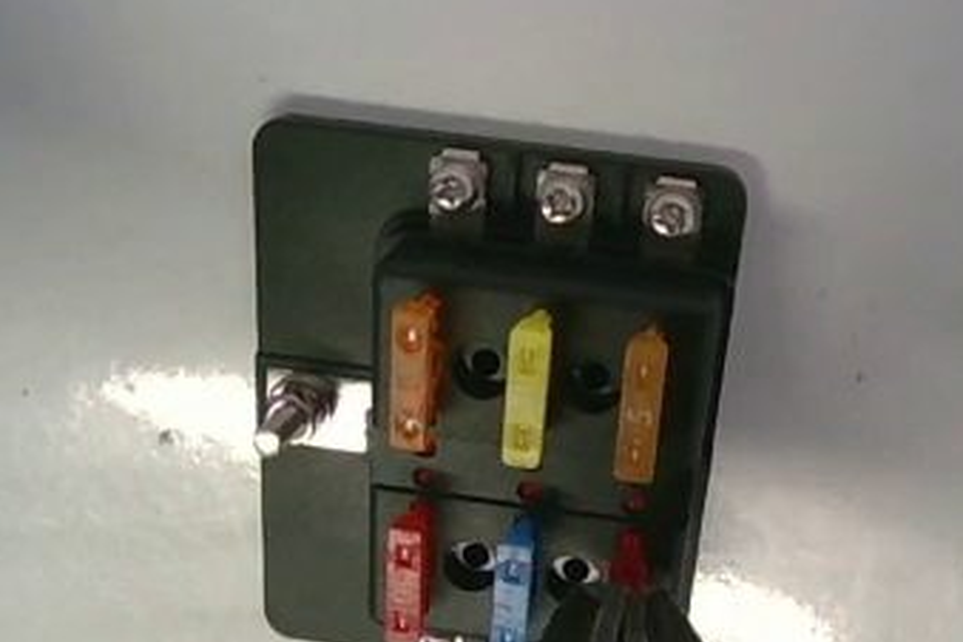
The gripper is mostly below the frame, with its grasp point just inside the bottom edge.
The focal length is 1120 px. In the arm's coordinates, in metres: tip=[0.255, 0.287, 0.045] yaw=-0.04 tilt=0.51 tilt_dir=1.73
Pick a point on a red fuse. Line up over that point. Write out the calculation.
Red fuse: at (410, 538)
Spot straight below the gripper: (609, 576)
Offset right in the image ≈ -0.026 m
Offset up in the image ≈ 0.008 m
Image right, in the arm's axes = (cos(yaw), sin(yaw)) = (cos(-0.04), sin(-0.04)) = (0.999, -0.040)
Image up, in the arm's axes = (-sin(yaw), cos(yaw)) = (0.040, 0.999)
Move = offset right × image right + offset up × image up = -0.026 × (0.999, -0.040) + 0.008 × (0.040, 0.999) = (-0.026, 0.009) m
Goal = tip + move = (0.255, 0.287) + (-0.026, 0.009) = (0.229, 0.296) m
Length of the move = √((-0.026)² + 0.009²) = 0.028 m
Lined up before the move (within 0.02 m)? 0.028 ≥ 0.02, so no
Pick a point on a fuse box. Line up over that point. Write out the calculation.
Fuse box: at (498, 313)
Spot straight below the gripper: (609, 576)
Offset right in the image ≈ -0.014 m
Offset up in the image ≈ 0.038 m
Image right, in the arm's axes = (cos(yaw), sin(yaw)) = (cos(-0.04), sin(-0.04)) = (0.999, -0.040)
Image up, in the arm's axes = (-sin(yaw), cos(yaw)) = (0.040, 0.999)
Move = offset right × image right + offset up × image up = -0.014 × (0.999, -0.040) + 0.038 × (0.040, 0.999) = (-0.012, 0.039) m
Goal = tip + move = (0.255, 0.287) + (-0.012, 0.039) = (0.243, 0.326) m
Length of the move = √((-0.012)² + 0.039²) = 0.041 m
Lined up before the move (within 0.02 m)? 0.041 ≥ 0.02, so no
